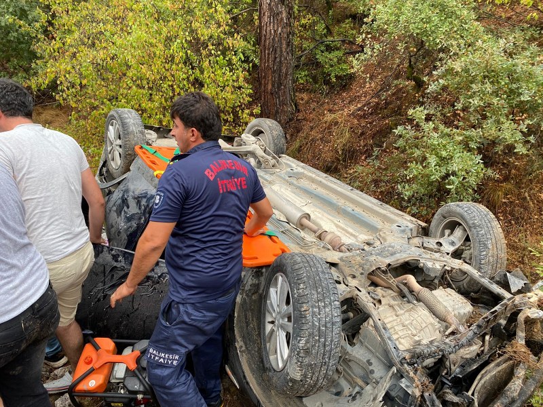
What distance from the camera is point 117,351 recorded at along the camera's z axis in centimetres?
303

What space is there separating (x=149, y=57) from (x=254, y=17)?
11.3ft

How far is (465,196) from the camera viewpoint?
461cm

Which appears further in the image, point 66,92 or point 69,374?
point 66,92

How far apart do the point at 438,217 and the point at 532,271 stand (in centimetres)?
127

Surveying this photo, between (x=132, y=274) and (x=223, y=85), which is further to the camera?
(x=223, y=85)

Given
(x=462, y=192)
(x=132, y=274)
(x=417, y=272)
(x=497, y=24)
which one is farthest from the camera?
(x=497, y=24)

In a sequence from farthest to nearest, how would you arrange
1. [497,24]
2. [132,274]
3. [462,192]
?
[497,24]
[462,192]
[132,274]

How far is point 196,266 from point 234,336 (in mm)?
864

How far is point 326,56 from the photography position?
331 inches

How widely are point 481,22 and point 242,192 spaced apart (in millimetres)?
5576

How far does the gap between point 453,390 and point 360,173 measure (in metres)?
3.92

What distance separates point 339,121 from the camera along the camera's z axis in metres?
6.81

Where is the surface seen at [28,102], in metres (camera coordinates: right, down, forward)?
(-1.50, -0.63, 2.42)

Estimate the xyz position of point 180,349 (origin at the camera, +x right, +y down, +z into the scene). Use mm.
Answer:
(-564, 904, 2418)

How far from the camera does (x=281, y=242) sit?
3.13m

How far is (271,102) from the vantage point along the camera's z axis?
7.34m

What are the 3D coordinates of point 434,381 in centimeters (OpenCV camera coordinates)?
(104, 113, 248)

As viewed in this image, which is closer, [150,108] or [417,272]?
[417,272]

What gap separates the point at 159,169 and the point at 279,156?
1.85 meters

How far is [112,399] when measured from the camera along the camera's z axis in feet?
8.66

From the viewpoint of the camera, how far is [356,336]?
105 inches

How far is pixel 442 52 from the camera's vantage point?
5.84 metres
